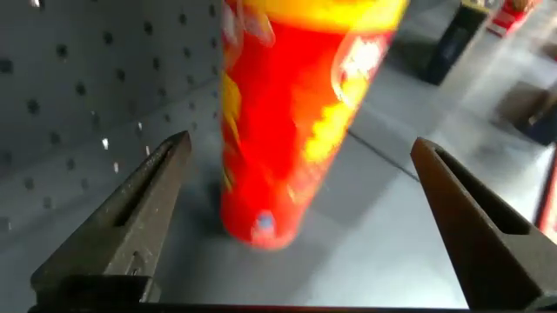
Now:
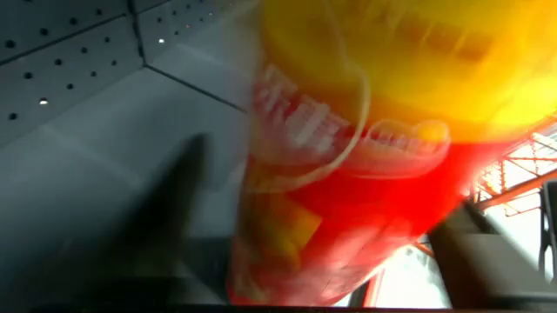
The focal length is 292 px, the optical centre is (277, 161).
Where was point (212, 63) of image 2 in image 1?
hidden
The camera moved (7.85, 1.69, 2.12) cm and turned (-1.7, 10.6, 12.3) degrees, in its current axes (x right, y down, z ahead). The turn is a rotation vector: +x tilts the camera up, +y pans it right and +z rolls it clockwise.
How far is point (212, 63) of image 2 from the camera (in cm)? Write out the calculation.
In image 1: hidden, so can't triangulate
Depth ≈ 34.0 cm
